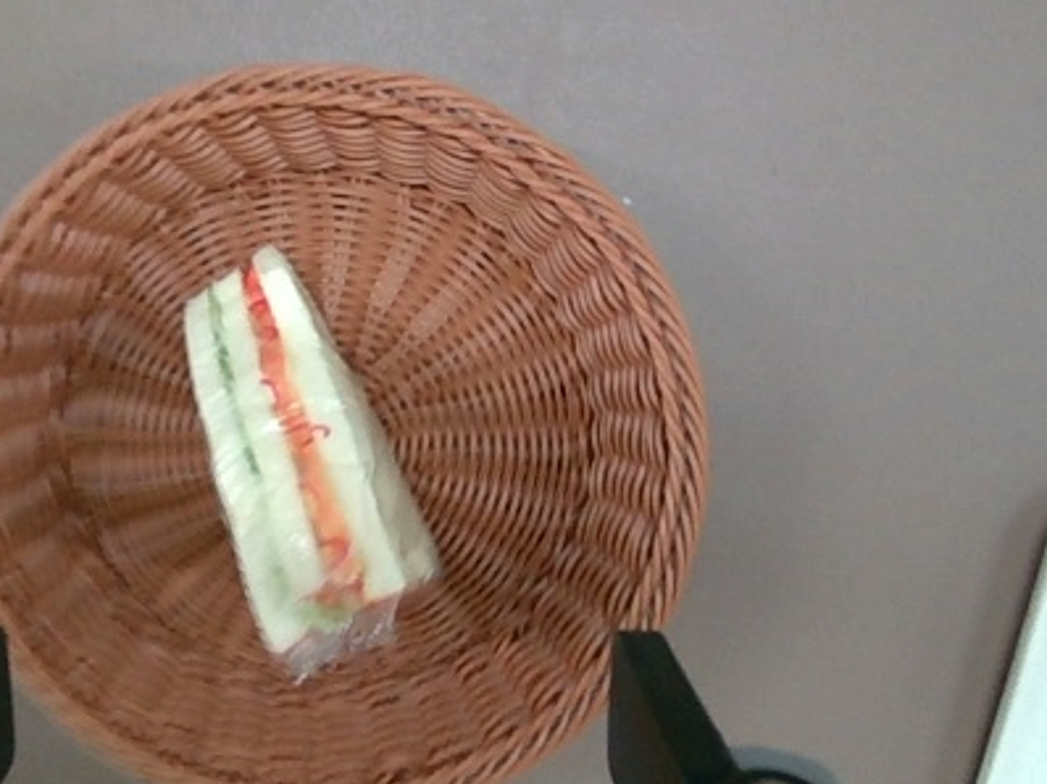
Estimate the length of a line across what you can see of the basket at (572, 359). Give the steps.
True size: about 28.8 cm
Edge pixels: (93, 741), (544, 139)
Size in pixels = sqrt((544 - 93)^2 + (741 - 139)^2) = 752 px
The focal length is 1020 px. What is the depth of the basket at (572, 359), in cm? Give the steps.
Depth = focal length * true size / size in pixels = 1020 * 28.8 / 752 = 39.1 cm
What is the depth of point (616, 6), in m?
0.415
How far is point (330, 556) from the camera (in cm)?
32.1
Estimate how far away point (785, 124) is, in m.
0.419
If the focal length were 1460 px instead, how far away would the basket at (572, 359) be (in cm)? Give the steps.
Depth = focal length * true size / size in pixels = 1460 * 28.8 / 752 = 55.9 cm
